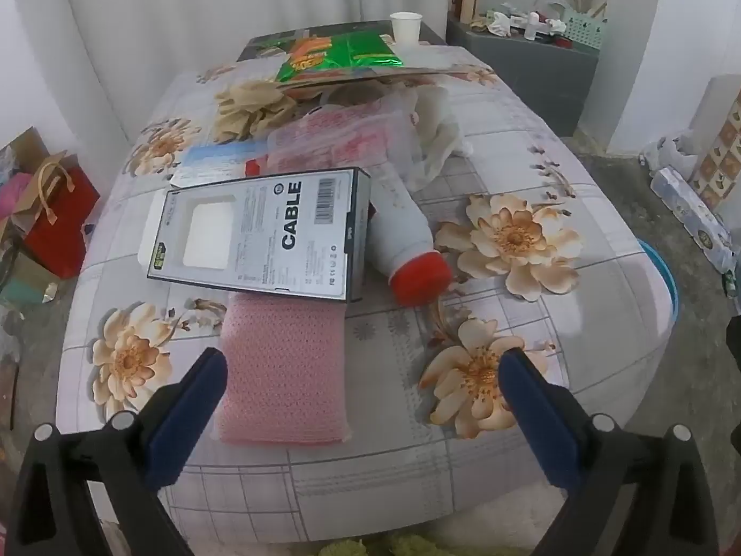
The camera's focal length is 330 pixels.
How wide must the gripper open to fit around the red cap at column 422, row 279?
3.9 cm

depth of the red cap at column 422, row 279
20.1 cm

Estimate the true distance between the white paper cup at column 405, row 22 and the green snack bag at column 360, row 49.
35.3 cm

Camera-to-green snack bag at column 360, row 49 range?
36.3 cm

